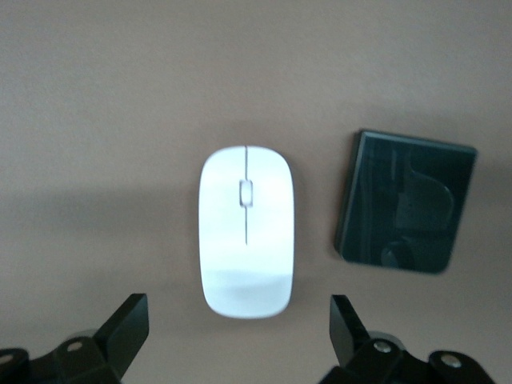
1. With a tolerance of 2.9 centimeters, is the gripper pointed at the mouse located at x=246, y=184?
no
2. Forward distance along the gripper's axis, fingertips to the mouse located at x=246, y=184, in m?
About 0.021 meters, forward only.
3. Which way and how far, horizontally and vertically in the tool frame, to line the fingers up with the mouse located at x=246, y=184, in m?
Move the gripper 0.003 meters to the right and 0.067 meters up.
